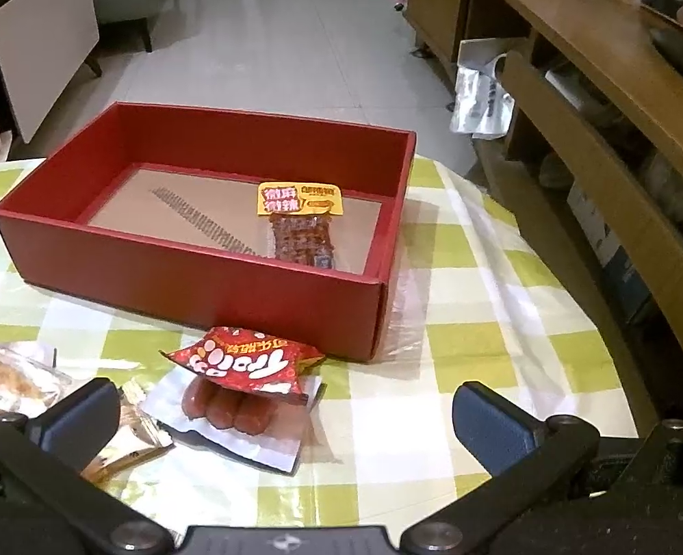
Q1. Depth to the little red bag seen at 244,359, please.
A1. It's 28.5 cm away.

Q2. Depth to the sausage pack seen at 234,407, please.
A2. It's 27.7 cm away.

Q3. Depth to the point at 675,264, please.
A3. It's 36.2 cm away.

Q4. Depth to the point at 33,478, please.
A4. It's 6.1 cm away.

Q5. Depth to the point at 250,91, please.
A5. It's 119.1 cm away.

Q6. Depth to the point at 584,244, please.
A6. It's 64.4 cm away.

